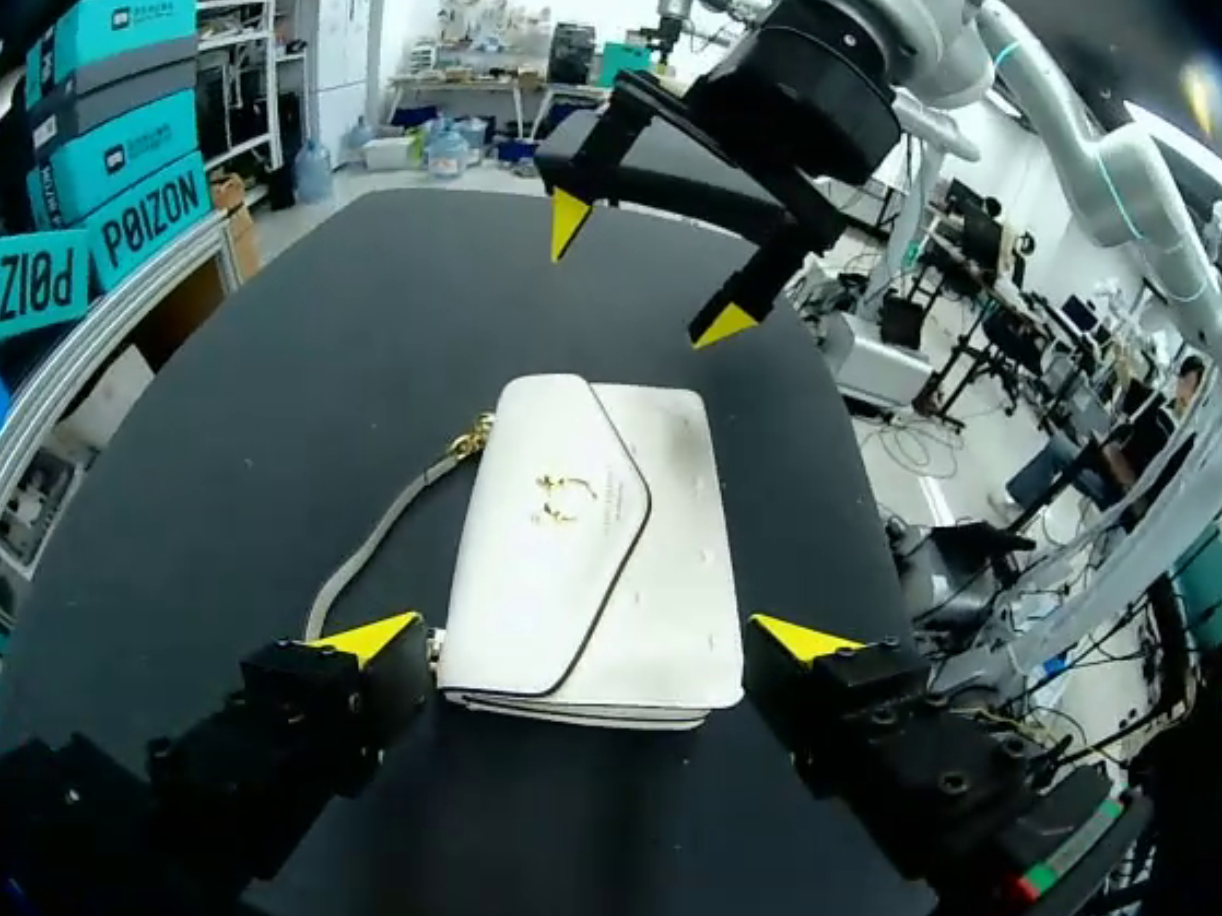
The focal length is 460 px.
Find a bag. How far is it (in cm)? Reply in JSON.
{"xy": [600, 556], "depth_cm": 21.1}
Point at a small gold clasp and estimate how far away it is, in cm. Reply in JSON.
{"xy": [567, 495], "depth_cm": 23.1}
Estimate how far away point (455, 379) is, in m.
0.36
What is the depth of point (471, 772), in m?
0.18
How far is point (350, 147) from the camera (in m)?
3.12
